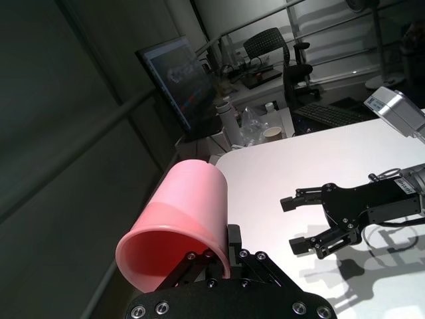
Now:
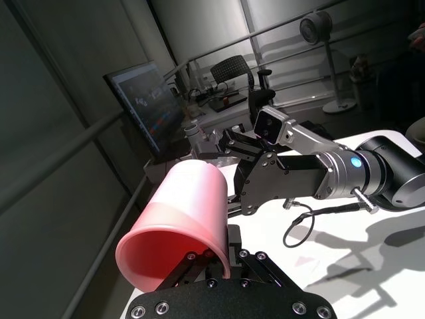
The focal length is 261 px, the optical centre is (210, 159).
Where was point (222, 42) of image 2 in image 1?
[256, 14]
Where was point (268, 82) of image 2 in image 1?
[305, 57]
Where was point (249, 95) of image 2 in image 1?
[284, 70]
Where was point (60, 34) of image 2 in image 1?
[94, 11]
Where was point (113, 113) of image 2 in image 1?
[145, 90]
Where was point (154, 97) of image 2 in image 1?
[185, 73]
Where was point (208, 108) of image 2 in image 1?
[241, 85]
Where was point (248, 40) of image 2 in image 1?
[285, 11]
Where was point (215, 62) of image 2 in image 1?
[248, 36]
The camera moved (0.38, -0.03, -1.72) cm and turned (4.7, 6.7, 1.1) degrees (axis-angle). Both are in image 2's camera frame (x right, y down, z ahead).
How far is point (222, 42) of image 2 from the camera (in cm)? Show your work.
Match in image 1: (256, 14)
Lens distortion: small
Without the rotation = (256, 14) rotated by (-4.7, -6.7, -1.1) degrees = (221, 42)
Parallax in x = 221 − 222 = -1 px, too small to triangulate
Estimated depth ≈ 331.7 cm
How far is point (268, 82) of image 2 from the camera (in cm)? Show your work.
Match in image 1: (305, 57)
Lens distortion: small
Without the rotation = (305, 57) rotated by (-4.7, -6.7, -1.1) degrees = (268, 83)
Parallax in y = 83 − 82 = 1 px, too small to triangulate
Estimated depth ≈ 352.1 cm
